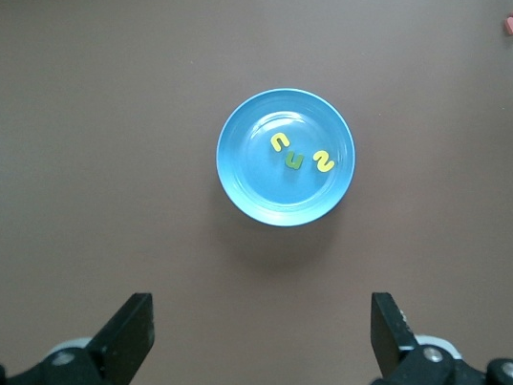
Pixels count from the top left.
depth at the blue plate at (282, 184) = 55.1 cm
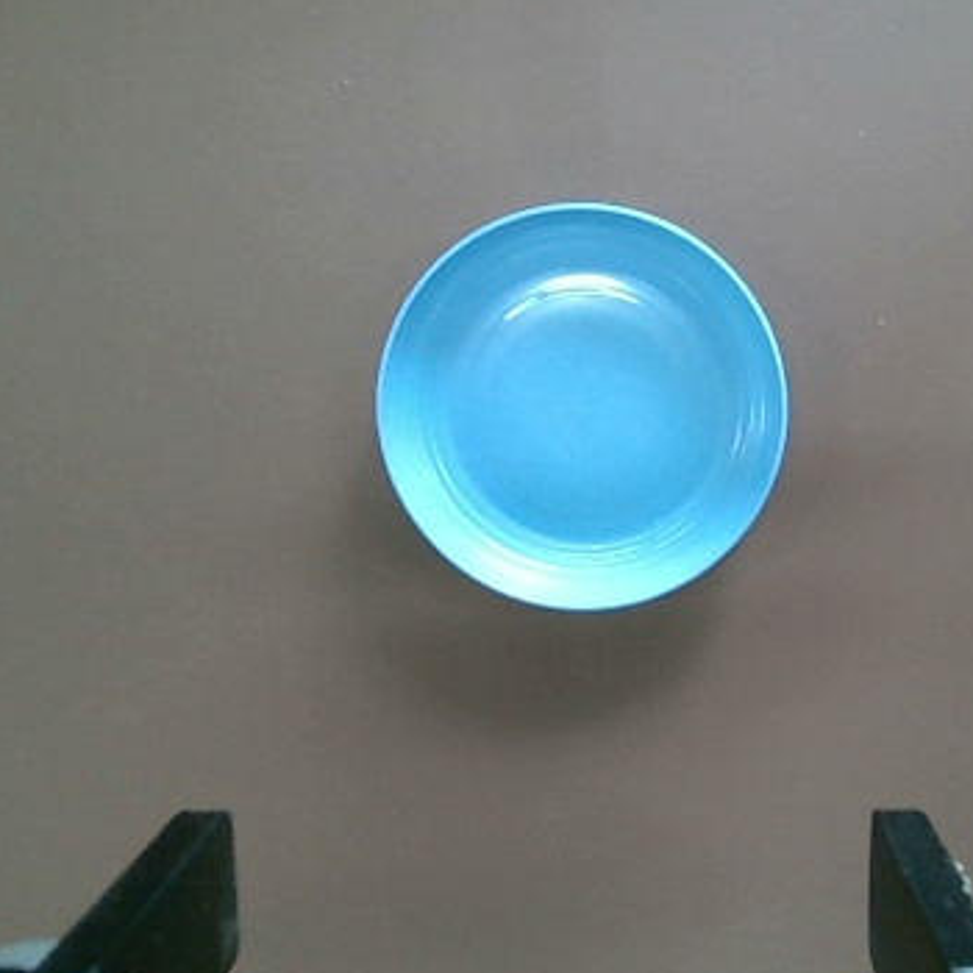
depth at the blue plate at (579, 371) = 53.5 cm
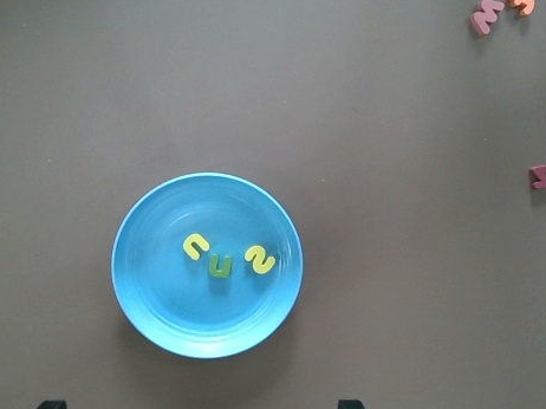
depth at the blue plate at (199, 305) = 49.9 cm
